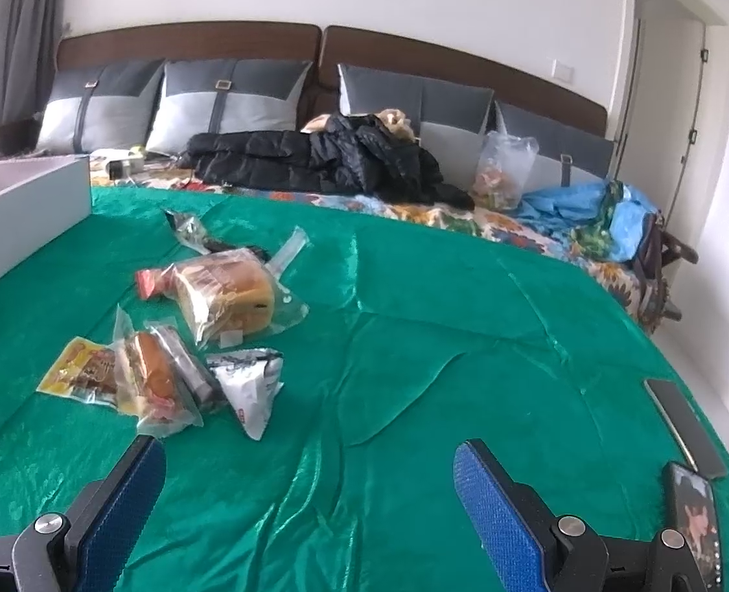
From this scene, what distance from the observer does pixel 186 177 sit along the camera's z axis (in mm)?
1034

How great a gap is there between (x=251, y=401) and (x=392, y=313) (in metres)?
0.214

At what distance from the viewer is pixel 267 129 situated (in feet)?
4.280

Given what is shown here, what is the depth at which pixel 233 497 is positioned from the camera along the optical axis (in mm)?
204

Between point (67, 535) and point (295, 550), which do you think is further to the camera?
point (295, 550)

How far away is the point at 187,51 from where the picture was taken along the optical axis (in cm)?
131.3

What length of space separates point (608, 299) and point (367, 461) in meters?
0.593

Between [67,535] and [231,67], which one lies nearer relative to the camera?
[67,535]

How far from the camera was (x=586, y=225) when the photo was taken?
1312mm

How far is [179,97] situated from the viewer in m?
1.254

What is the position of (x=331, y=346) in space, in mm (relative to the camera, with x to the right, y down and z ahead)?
(-29, 45, 355)

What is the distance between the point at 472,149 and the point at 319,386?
1318 millimetres

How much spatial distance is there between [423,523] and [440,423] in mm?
93

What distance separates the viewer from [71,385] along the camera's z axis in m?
0.238

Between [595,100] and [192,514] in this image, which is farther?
[595,100]

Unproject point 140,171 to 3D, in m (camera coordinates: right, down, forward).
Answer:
(-0.666, -0.397, 1.039)

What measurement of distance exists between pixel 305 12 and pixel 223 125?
0.636 m

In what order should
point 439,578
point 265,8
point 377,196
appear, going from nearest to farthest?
1. point 439,578
2. point 377,196
3. point 265,8

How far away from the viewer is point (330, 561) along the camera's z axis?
182mm

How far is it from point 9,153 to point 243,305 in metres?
1.825

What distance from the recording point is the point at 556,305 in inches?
21.48

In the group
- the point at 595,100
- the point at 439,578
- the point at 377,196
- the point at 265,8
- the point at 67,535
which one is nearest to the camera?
the point at 67,535

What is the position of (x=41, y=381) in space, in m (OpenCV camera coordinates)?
(-0.251, 0.063, 0.232)
